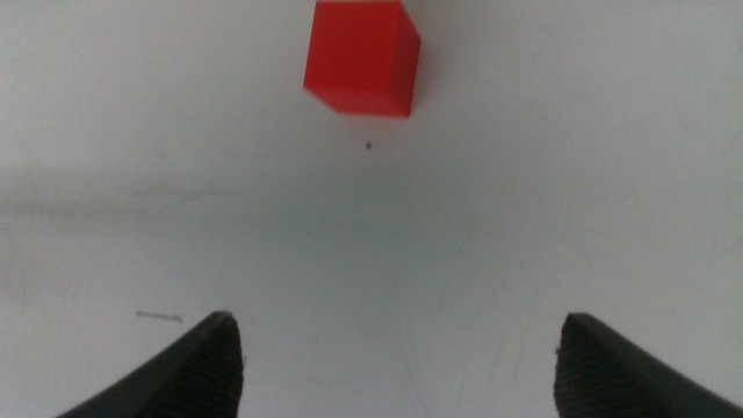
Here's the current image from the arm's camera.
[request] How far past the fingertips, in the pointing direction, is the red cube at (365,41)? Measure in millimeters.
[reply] 201 millimeters
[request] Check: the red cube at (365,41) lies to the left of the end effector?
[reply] Yes
